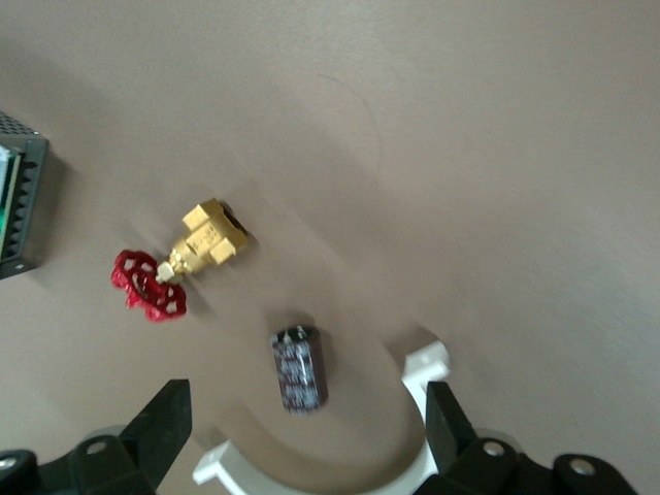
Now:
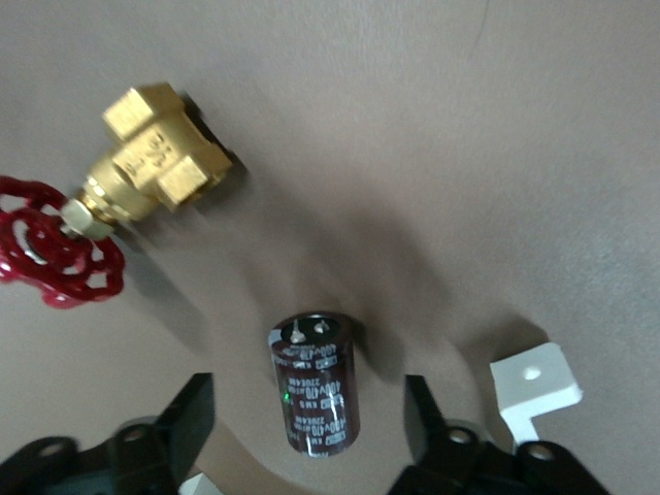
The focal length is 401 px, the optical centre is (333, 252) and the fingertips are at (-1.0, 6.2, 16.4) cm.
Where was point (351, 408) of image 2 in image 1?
[320, 382]
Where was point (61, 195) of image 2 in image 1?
[153, 259]
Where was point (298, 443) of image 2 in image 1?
[289, 407]
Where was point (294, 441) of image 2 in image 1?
[286, 406]
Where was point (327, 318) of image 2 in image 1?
[305, 328]
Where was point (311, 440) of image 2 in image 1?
[296, 403]
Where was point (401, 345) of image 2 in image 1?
[352, 345]
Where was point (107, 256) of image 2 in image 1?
[176, 293]
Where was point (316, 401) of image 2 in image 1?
[297, 377]
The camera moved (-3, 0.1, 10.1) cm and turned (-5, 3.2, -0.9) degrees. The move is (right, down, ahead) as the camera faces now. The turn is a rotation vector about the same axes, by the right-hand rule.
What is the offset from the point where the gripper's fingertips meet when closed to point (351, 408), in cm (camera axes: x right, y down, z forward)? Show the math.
Match in image 1: (320, 382)
Lens distortion: small
Corrected for the turn = (320, 382) rotated by (5, -3.2, 0.9) degrees = (296, 344)
Disparity in y = 344 − 408 = -64 px
Pixels from centre = 344 − 252 = 92 px
Depth = (focal length × move down − pixels from centre × move ahead) ÷ disparity = (401 × 0.1 − 92 × 10.1) ÷ (-64) = (40.1 − 929.2) ÷ (-64) = -889.1 ÷ (-64) = 13.9 cm
Right of the camera = (x − centre x) × depth ÷ focal length = (351 − 333) × 13.9 ÷ 401 = 0.6 cm
Down from the camera = (y − centre y) × depth ÷ focal length = (408 − 252) × 13.9 ÷ 401 = 5.4 cm
From the fingertips = (right, down, depth) − fingertips = (0.6, 5.4, 13.9) − (-1.0, 6.2, 16.4) = (1.6, -0.8, -2.5) cm
Would closing now pinch that exact spot? yes
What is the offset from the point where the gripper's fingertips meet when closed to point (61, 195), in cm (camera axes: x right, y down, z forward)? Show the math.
Match in image 1: (153, 259)
Lens distortion: small
Corrected for the turn = (153, 259) rotated by (5, -3.2, 0.9) degrees = (125, 221)
Disparity in x = 125 − 61 = 64 px
Pixels from centre = 125 − 333 = -208 px
Depth = (focal length × move right − pixels from centre × move ahead) ÷ disparity = (401 × (-3) − (-208) × 10.1) ÷ 64 = (-1203 − (-2100.8)) ÷ 64 = 897.8 ÷ 64 = 14.0 cm
Right of the camera = (x − centre x) × depth ÷ focal length = (61 − 333) × 14.0 ÷ 401 = -9.5 cm
Down from the camera = (y − centre y) × depth ÷ focal length = (195 − 252) × 14.0 ÷ 401 = -2.0 cm
From the fingertips = (right, down, depth) − fingertips = (-9.5, -2.0, 14.0) − (-1.0, 6.2, 16.4) = (-8.5, -8.2, -2.4) cm
Would closing now pinch that exact spot? no
